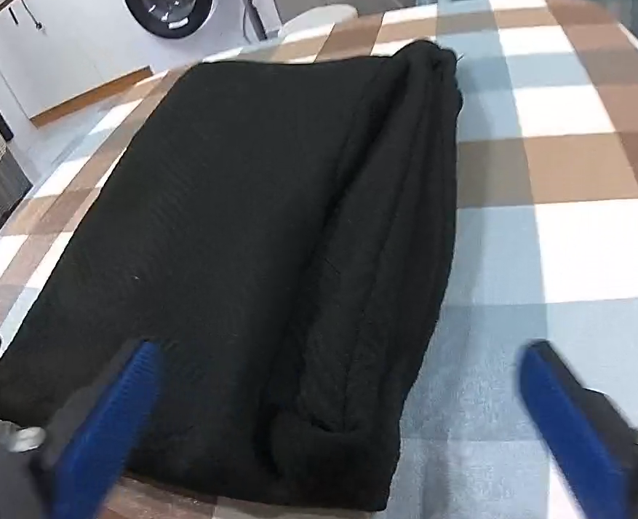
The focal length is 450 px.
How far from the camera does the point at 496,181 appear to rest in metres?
0.254

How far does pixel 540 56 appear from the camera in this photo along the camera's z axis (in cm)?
35.1

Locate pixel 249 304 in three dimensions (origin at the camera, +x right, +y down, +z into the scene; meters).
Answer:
(-0.032, 0.021, 0.205)

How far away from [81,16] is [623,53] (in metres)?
2.826

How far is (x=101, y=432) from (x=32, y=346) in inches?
9.01

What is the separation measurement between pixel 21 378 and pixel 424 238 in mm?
263

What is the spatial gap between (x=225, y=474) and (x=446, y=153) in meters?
0.212

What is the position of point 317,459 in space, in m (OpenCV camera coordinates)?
(-0.001, 0.067, 0.138)

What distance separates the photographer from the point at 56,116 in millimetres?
2722

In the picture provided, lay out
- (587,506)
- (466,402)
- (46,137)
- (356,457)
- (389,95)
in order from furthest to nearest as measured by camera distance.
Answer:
(46,137) → (389,95) → (466,402) → (356,457) → (587,506)

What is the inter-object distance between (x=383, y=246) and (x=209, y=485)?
0.129 m

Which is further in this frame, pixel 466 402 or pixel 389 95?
pixel 389 95

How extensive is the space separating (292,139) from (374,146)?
5.8cm

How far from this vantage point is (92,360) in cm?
22.7

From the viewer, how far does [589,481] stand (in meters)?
0.068

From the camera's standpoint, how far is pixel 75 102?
262.6cm

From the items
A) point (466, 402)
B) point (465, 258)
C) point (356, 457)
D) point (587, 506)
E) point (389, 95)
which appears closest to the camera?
point (587, 506)

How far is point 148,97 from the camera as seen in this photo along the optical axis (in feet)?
1.998

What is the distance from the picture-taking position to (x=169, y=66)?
2.255 metres

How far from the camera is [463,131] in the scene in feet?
0.986

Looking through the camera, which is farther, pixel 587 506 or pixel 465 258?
pixel 465 258

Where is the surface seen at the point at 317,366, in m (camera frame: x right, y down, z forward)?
(-0.001, 0.041, 0.167)
